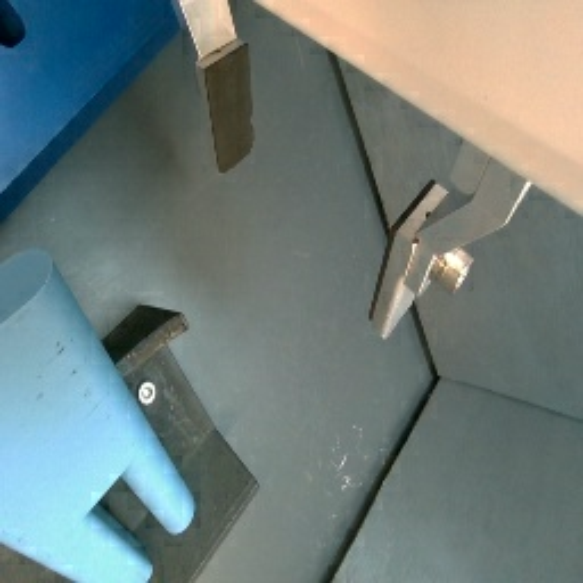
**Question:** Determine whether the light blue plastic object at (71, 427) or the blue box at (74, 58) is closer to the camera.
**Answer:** light blue plastic object

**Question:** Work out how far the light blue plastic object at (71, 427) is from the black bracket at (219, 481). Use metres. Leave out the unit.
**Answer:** 0.117

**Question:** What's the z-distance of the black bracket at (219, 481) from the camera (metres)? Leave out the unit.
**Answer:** 0.217

